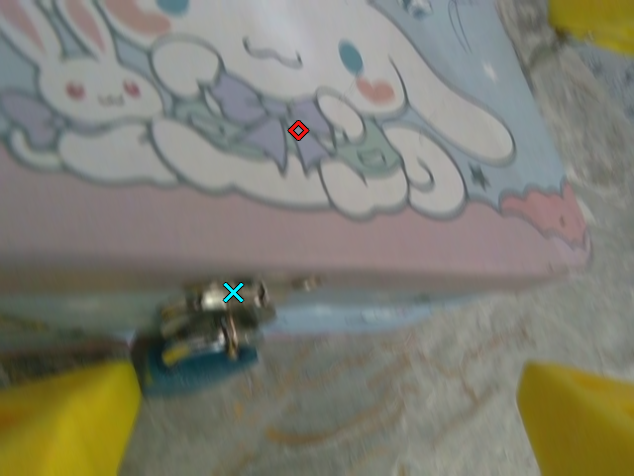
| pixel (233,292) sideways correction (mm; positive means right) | -15 |
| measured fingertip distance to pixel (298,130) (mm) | 61 |
